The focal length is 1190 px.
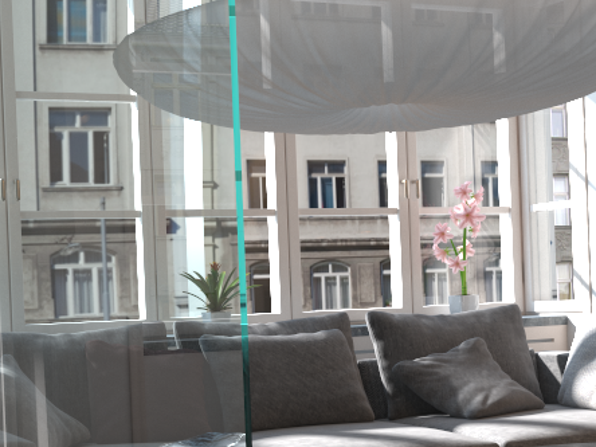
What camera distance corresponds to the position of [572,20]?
8.97ft

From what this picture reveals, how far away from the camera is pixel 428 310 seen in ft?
20.1

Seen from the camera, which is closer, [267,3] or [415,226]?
[267,3]

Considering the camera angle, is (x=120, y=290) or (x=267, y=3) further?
(x=267, y=3)

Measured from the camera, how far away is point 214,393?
149 centimetres

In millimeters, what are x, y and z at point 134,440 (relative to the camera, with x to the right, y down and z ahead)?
(-243, 325, 1745)

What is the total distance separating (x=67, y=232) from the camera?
2.03m

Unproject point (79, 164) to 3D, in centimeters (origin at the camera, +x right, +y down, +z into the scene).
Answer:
(-36, -10, 196)

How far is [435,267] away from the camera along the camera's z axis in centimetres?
5440

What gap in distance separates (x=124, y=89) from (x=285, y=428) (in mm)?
3089

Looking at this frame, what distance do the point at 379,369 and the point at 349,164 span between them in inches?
1970

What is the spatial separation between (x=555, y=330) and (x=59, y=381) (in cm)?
435

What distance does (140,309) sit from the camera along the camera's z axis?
1.72 metres

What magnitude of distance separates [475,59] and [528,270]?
3747 mm

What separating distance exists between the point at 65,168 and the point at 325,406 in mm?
2918

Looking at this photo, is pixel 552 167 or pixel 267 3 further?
pixel 552 167

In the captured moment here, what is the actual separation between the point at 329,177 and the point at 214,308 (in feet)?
176

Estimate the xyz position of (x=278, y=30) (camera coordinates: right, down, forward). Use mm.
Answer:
(-46, -426, 2671)

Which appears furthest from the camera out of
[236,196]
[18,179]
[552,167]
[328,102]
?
[552,167]

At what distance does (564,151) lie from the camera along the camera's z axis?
58.3 meters

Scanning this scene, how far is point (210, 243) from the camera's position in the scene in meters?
1.49

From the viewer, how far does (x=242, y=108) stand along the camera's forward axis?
3093 mm

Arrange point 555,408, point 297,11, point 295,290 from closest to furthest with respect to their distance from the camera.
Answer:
point 297,11 < point 555,408 < point 295,290
